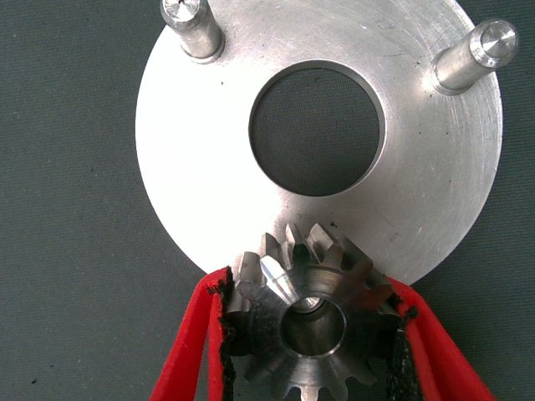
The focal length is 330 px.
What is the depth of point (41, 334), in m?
0.13
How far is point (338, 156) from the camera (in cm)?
12.3
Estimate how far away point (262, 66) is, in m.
0.12
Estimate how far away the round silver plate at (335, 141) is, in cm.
11.8
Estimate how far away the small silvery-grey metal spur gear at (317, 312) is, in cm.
7.8
